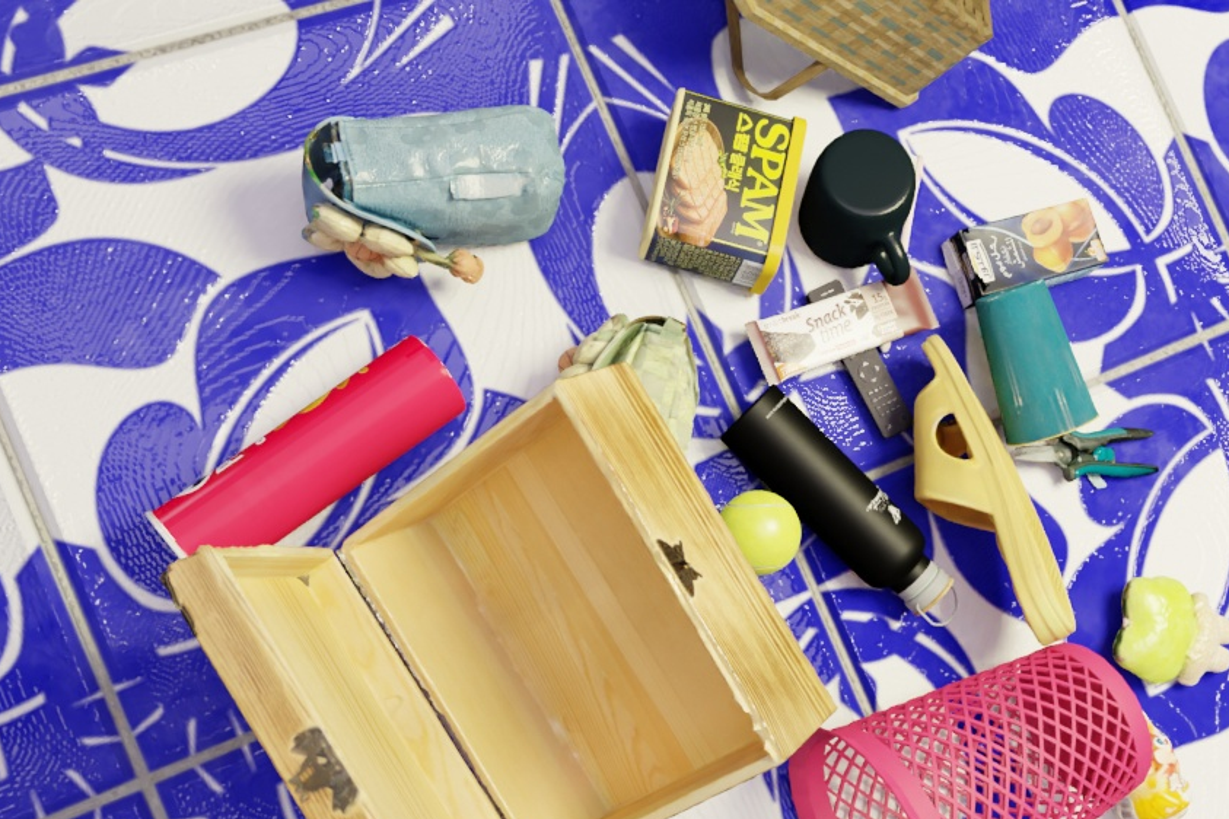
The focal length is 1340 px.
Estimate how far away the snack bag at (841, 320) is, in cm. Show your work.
Edge pixels: (756, 356), (926, 294)
Actual size across the view ≈ 14.6 cm
Size in the image = √((926 − 756)² + (356 − 294)²) = 181 px
Depth = focal length × actual size / size in the image = 1340 × 14.6 / 181 = 108.1 cm
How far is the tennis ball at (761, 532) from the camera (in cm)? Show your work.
Edge pixels: (740, 493), (785, 567)
Actual size across the view ≈ 6.6 cm
Size in the image = √((785 − 740)² + (567 − 493)²) = 87 px
Depth = focal length × actual size / size in the image = 1340 × 6.6 / 87 = 101.7 cm
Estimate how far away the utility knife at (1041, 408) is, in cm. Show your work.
Edge pixels: (1052, 307), (1092, 486)
Actual size across the view ≈ 15.6 cm
Size in the image = √((1092 − 1052)² + (486 − 307)²) = 183 px
Depth = focal length × actual size / size in the image = 1340 × 15.6 / 183 = 114.2 cm
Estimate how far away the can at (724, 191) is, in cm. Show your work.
Edge pixels: (746, 106), (703, 276)
Actual size across the view ≈ 13.9 cm
Size in the image = √((746 − 703)² + (276 − 106)²) = 175 px
Depth = focal length × actual size / size in the image = 1340 × 13.9 / 175 = 106.4 cm
